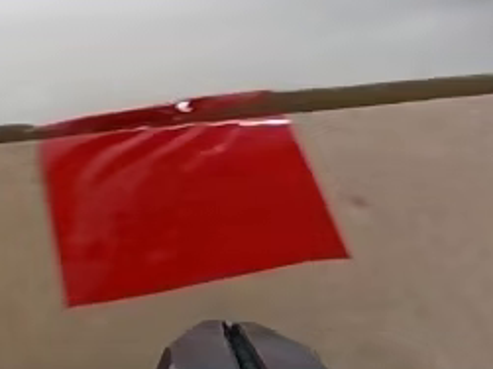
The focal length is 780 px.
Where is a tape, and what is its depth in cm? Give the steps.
Position in the image: (189, 205)
Edges: (52, 225), (319, 184)
Size in the image = √((319 - 52)² + (225 - 184)²) = 270 px
Actual size ≈ 4.2 cm
Distance = focal length × actual size / size in the image = 780 × 4.2 / 270 = 12.1 cm
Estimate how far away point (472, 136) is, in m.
0.131
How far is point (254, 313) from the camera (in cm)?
10.8
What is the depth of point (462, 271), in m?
0.113
